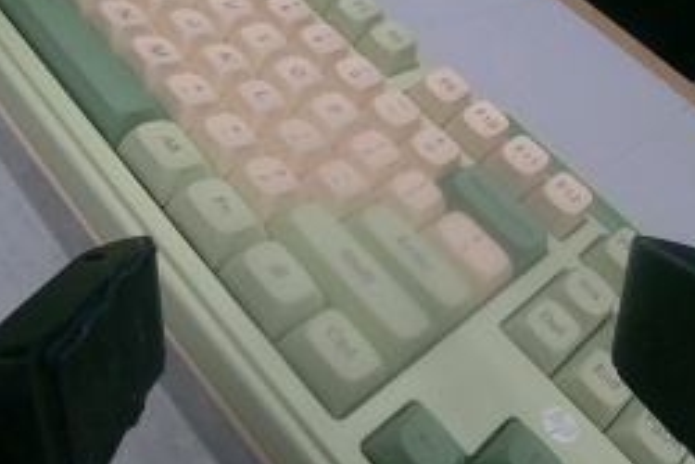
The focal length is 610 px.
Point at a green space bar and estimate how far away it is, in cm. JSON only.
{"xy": [118, 106], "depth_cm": 16.3}
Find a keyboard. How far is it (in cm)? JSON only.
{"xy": [393, 248], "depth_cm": 16.4}
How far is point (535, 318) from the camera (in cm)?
16.7
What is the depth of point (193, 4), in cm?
21.0
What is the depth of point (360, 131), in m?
0.195
